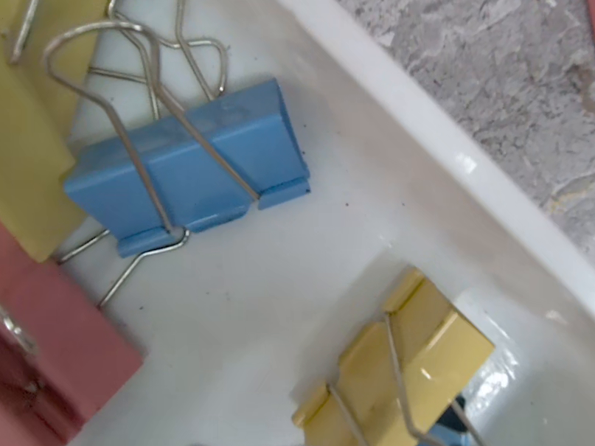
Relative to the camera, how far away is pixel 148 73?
13.2cm

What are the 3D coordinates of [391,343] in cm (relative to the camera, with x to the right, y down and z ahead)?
(2.4, 2.7, 12.1)

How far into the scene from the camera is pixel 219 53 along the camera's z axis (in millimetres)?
131

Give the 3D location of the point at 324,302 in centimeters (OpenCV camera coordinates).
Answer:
(0.8, 2.0, 13.6)

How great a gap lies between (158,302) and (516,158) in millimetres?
102

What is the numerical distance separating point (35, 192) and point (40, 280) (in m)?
0.023

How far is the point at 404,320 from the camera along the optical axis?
0.411 ft

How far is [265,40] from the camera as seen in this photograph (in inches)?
5.07

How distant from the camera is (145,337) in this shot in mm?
141

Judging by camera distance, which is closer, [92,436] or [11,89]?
[11,89]

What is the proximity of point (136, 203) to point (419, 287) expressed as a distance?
72 millimetres

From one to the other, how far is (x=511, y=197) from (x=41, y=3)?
0.109m

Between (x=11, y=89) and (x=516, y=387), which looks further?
(x=516, y=387)

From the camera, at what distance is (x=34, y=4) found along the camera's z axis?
114 mm

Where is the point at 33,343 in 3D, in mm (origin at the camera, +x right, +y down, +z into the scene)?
(-58, 25, 125)

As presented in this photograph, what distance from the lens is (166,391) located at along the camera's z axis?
5.62 inches

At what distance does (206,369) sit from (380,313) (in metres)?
0.048

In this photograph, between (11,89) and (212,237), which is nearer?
(11,89)

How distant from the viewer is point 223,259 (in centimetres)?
13.6

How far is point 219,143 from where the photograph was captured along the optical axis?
117 millimetres
